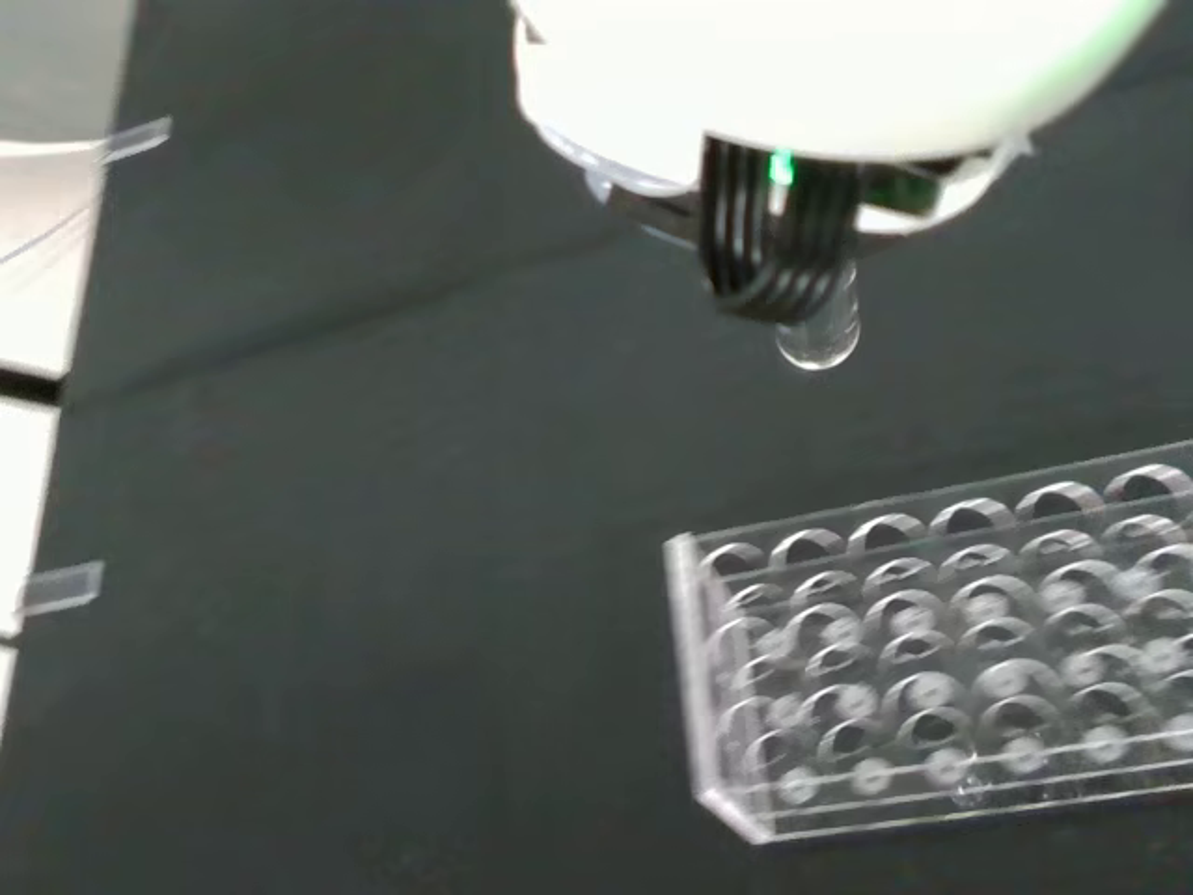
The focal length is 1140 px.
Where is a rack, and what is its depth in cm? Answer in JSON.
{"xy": [951, 653], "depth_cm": 37.9}
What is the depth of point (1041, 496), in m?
0.39
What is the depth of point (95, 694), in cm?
48.8
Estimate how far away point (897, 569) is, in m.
0.40
